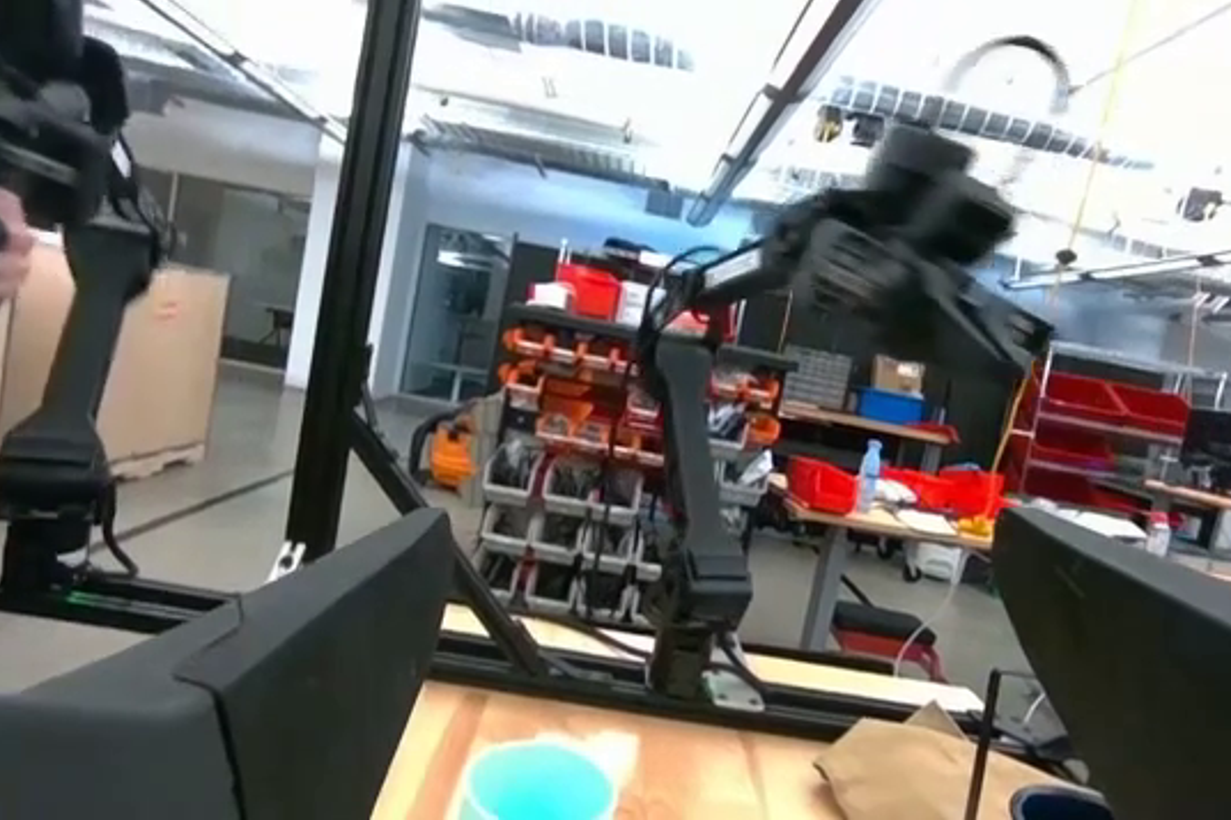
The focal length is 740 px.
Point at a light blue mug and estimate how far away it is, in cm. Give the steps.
Position in the image: (536, 782)
Edge pixels: (465, 779), (612, 779)
Size in the image = 612 - 465 = 147 px
True size ≈ 8.4 cm
Distance = focal length · true size / size in the image = 740 · 8.4 / 147 = 42.3 cm
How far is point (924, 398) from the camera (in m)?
4.228
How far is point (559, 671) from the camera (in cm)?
69.4
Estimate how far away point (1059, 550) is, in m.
0.091
